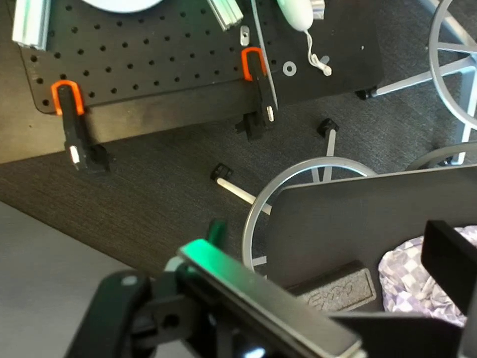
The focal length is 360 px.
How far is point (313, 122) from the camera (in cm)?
135.1
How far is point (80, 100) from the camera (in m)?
0.447
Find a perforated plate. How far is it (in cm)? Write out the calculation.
Pixel: (160, 50)
Opposite edges: (24, 61), (220, 27)
Apparent size = sqrt((220 - 24)**2 + (61 - 27)**2) = 199 px
Real size ~ 24.1 cm
Distance from the camera = focal length * real size / apparent size = 360 * 24.1 / 199 = 43.6 cm
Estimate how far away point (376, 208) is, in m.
0.517
